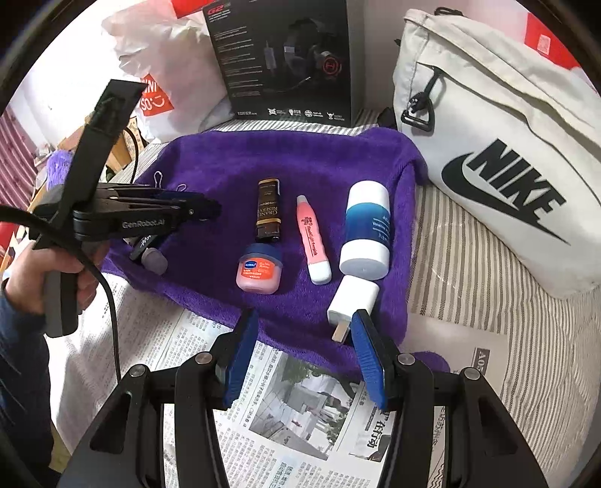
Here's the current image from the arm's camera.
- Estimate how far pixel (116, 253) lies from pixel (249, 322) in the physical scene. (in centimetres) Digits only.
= 20.2
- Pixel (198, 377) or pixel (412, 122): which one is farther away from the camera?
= pixel (412, 122)
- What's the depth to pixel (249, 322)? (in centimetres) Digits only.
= 10.1
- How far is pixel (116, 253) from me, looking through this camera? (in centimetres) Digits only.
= 18.9
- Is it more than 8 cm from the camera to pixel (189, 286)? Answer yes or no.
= Yes.
